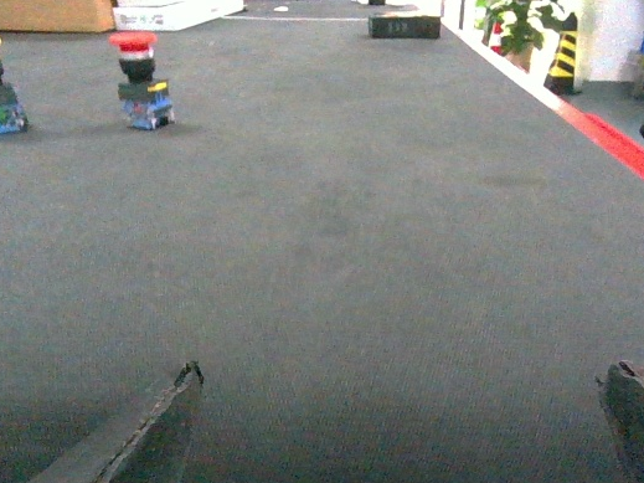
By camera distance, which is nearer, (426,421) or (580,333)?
(426,421)

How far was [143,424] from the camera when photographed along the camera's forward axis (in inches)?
3.13

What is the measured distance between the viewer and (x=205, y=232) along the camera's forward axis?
0.979 ft

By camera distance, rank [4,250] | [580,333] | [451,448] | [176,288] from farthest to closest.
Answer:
1. [4,250]
2. [176,288]
3. [580,333]
4. [451,448]

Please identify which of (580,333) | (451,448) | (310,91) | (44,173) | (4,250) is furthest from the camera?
(310,91)

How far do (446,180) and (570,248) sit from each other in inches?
4.41

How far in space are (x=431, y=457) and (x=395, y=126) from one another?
0.36 m

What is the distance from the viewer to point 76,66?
0.77 m

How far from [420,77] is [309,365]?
583 mm

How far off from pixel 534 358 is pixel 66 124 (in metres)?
0.47

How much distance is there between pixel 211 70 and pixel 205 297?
58.9cm

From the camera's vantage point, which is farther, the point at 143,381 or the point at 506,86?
the point at 506,86

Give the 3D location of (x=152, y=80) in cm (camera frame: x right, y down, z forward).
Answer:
(-15.2, -14.5, 46.4)

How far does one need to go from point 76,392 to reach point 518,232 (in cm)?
24.2

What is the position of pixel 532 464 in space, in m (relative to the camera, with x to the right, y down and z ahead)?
(0.079, 0.084, 0.179)

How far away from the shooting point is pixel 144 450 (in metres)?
0.08

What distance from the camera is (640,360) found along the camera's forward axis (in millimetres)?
203

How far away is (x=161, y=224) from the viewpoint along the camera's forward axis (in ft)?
1.02

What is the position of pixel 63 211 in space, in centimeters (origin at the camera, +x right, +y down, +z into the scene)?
(-16.2, -1.8, 32.6)

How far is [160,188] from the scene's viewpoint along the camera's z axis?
35.6cm

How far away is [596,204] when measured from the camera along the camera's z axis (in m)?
0.32

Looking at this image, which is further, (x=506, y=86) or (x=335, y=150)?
(x=506, y=86)

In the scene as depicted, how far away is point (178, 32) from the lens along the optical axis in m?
1.13
